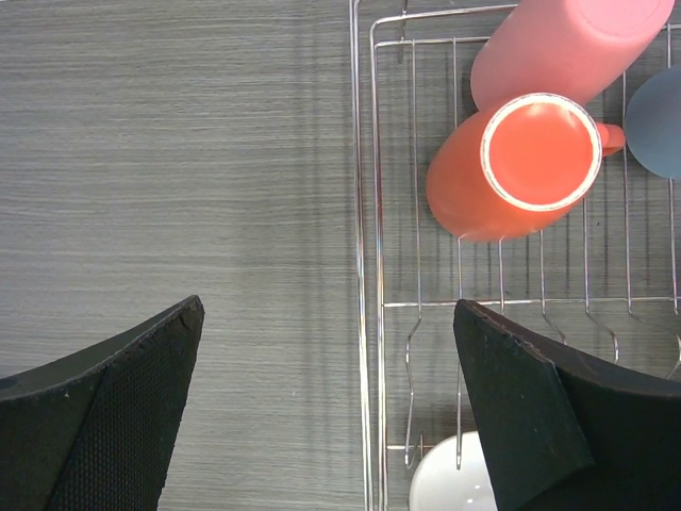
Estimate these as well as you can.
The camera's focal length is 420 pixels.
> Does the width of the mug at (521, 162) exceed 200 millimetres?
no
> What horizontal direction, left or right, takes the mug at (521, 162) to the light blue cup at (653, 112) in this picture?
right
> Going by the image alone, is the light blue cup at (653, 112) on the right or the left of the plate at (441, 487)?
right
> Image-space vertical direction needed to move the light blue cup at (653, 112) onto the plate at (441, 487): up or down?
down
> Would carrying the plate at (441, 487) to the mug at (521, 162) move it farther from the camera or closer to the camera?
closer
